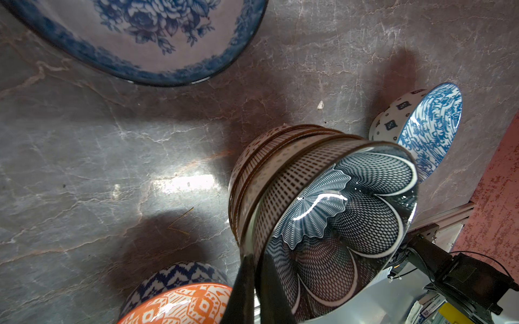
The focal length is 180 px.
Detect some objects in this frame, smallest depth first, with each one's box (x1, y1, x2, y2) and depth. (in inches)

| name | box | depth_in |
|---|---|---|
| blue zigzag patterned bowl | [119, 262, 229, 319] | 6.0 |
| orange patterned bowl | [118, 283, 232, 324] | 8.2 |
| blue white bowl | [369, 83, 463, 183] | 9.7 |

